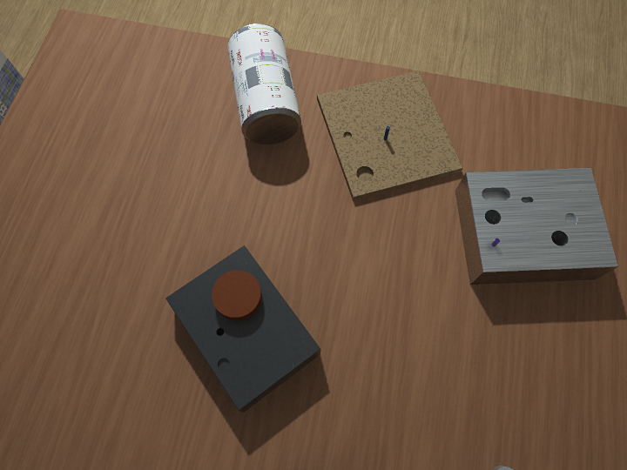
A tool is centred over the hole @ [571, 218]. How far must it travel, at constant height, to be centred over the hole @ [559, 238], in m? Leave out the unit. 0.026
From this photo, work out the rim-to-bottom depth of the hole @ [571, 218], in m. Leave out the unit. 0.003
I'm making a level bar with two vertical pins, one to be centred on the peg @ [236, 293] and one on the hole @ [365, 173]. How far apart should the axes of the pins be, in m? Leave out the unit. 0.195
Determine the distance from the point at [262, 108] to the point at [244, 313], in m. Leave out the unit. 0.213
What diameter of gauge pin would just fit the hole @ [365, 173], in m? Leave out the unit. 0.019
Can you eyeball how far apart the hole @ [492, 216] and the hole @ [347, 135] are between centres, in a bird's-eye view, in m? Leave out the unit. 0.181
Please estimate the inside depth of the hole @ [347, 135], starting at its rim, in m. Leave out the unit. 0.004
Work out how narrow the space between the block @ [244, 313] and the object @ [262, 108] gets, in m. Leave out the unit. 0.129
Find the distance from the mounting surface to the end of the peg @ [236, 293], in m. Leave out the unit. 0.015
